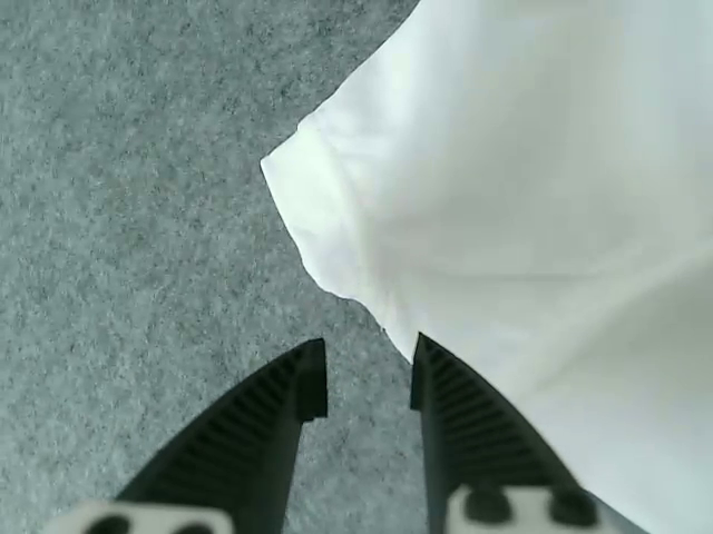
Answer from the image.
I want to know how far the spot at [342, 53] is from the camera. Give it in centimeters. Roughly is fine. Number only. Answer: 20
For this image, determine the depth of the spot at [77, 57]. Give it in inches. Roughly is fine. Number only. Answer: 10
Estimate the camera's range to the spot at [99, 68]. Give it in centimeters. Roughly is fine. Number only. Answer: 26
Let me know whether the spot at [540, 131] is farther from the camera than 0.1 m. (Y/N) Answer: Y.
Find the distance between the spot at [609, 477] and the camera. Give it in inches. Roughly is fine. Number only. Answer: 6
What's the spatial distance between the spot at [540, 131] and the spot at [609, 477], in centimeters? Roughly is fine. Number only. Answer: 11
